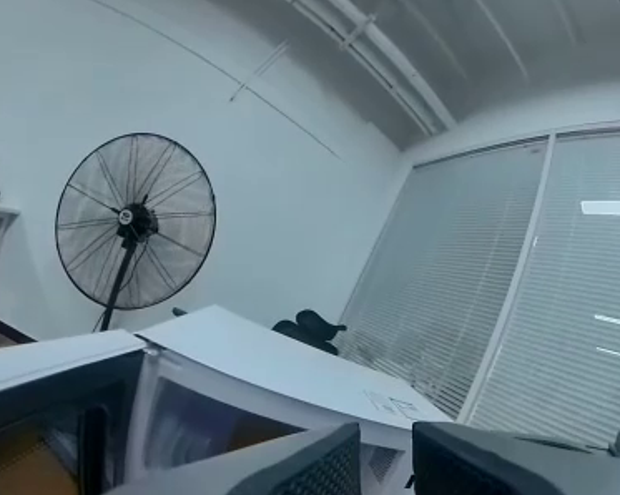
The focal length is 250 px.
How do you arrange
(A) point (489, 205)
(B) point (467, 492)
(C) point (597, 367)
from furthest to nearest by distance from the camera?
(A) point (489, 205) > (C) point (597, 367) > (B) point (467, 492)

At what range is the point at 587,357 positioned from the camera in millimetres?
410

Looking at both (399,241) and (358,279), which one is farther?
(358,279)

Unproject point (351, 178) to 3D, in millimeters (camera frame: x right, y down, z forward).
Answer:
(310, -552, 1996)

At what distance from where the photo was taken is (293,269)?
5.755 feet

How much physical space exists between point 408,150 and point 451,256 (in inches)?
55.86

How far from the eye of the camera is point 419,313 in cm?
115.1

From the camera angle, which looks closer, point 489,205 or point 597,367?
point 597,367

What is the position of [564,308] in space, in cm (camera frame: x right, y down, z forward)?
(85.5, 17.0, 55.5)

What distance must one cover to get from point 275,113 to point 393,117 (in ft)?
3.650

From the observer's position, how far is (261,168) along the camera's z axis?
176.4 cm

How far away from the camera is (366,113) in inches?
83.61

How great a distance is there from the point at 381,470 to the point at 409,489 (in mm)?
45

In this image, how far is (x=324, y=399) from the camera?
0.233m

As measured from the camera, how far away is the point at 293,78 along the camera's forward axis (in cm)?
188.2

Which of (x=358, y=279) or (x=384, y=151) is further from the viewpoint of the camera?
(x=384, y=151)

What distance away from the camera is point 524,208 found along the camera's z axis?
0.905 m

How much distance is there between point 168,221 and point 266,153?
837mm

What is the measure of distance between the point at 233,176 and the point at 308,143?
0.600 meters

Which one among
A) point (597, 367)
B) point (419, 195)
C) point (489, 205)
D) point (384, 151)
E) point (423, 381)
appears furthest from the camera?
point (384, 151)

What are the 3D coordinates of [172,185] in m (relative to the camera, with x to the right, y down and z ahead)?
(-0.670, -0.312, 1.237)

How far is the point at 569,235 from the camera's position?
0.656m

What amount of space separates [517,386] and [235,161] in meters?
1.926
